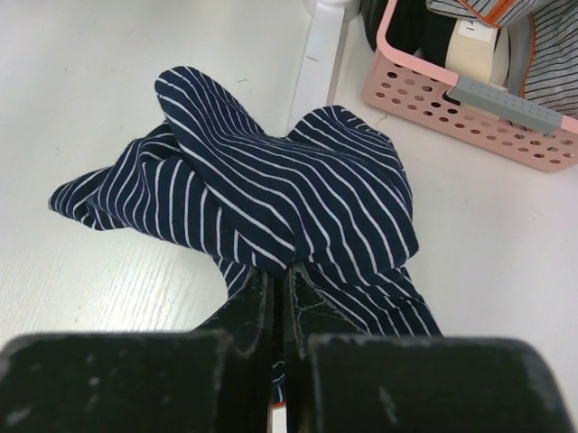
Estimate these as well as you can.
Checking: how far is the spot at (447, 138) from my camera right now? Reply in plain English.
Depth: 14.3 in.

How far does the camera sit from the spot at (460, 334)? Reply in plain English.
Approximately 12.6 in.

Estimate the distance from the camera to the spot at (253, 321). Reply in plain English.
Close to 3.2 in.

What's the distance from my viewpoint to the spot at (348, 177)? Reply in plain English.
Around 5.7 in.

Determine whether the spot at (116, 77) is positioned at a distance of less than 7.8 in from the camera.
No

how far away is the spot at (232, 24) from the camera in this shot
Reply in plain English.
15.1 in or so.

